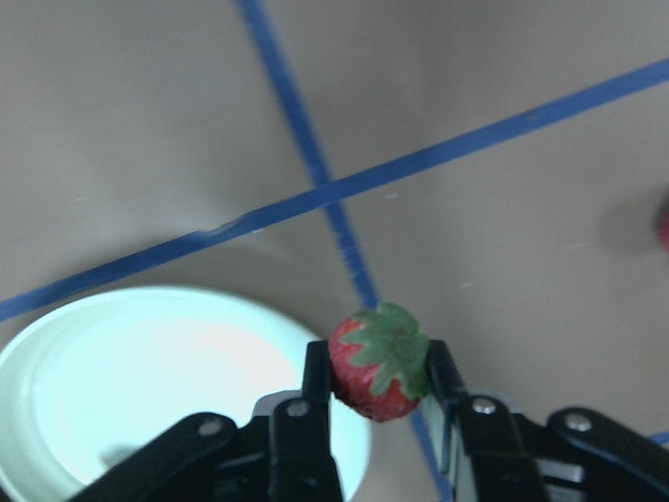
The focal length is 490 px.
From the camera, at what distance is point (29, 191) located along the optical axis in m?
0.201

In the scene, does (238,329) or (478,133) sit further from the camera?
(238,329)

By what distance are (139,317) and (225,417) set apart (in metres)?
0.136

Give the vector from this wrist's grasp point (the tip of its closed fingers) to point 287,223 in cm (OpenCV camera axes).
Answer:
(-3.6, -5.0, 6.1)

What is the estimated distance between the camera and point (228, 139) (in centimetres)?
20.0

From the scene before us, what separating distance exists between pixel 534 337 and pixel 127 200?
0.683 feet

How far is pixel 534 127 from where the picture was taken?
0.202 meters

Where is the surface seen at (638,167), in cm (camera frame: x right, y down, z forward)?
(12.8, -3.5, 21.1)

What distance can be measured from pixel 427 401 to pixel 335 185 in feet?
0.342

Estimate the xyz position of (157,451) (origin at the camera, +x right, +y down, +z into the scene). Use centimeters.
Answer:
(-3.7, 4.0, 9.6)

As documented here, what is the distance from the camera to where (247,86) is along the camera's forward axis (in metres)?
0.189

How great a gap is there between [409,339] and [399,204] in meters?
0.091

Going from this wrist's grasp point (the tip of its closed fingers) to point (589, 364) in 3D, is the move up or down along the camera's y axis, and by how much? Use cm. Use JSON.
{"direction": "down", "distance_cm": 2.4}

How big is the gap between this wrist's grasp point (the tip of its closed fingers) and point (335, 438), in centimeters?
12.1

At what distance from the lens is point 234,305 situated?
22.0 cm

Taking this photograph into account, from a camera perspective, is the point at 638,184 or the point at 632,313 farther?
the point at 632,313

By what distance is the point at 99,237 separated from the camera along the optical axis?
8.43 inches

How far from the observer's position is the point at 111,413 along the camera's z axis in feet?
0.848

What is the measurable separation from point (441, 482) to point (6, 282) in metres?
0.267

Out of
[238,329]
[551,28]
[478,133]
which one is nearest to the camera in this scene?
[551,28]

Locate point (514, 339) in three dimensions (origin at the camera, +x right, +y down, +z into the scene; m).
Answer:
(0.090, 0.047, 0.255)

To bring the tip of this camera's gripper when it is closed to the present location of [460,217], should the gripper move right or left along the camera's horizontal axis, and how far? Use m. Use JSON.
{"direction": "right", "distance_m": 0.042}

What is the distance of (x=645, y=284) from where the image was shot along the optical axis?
240 millimetres

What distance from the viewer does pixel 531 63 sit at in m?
0.189

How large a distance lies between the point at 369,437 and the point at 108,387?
0.138m

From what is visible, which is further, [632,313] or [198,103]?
[632,313]

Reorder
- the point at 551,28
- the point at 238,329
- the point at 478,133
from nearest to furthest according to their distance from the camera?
the point at 551,28 → the point at 478,133 → the point at 238,329
